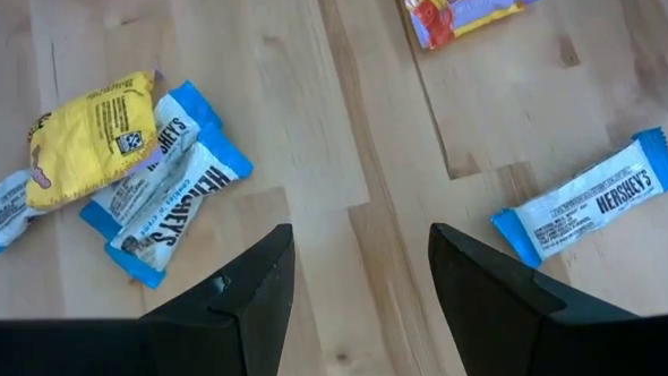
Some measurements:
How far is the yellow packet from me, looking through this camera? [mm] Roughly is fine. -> The camera is 181 millimeters from the yellow packet.
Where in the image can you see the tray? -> I don't see any tray in this image.
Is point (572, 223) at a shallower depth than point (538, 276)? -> No
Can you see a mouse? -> No
